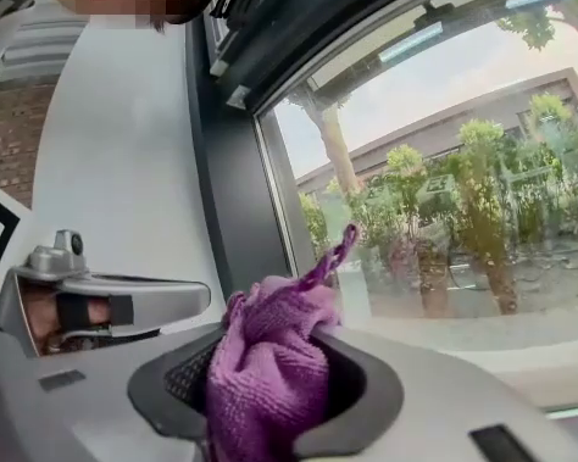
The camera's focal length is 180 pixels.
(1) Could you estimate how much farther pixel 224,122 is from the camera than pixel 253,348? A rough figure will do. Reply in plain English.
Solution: About 205 mm further away.
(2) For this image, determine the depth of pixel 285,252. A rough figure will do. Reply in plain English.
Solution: Looks like 328 mm.
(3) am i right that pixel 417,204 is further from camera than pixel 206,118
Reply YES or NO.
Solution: NO
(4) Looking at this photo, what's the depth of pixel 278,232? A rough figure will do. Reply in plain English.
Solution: Maybe 326 mm.
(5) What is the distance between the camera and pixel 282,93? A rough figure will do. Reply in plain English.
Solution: Around 294 mm.
